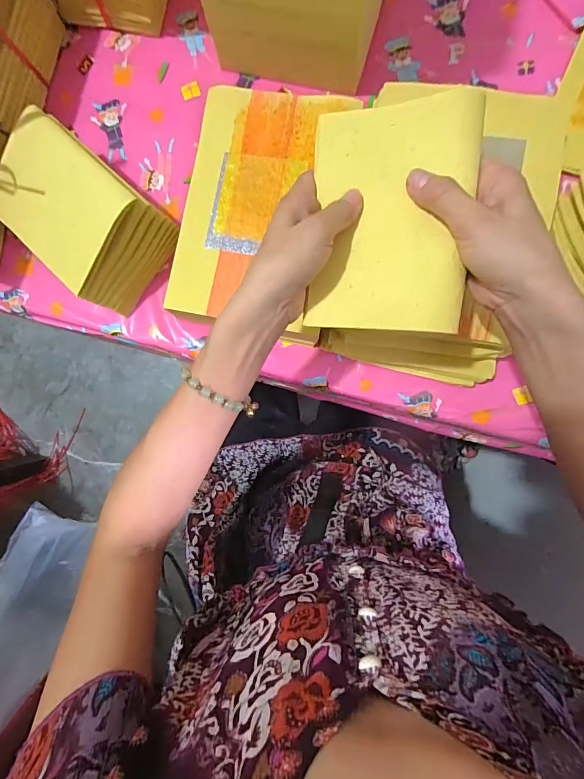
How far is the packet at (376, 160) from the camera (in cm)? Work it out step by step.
Edges: (416, 98), (415, 333)
Real span ≈ 17.0 cm
Span in pixels = √((416 - 415)² + (333 - 98)²) = 235 px
Focal length ≈ 380 px
Distance = focal length × real span / span in pixels = 380 × 17.0 / 235 = 27.5 cm
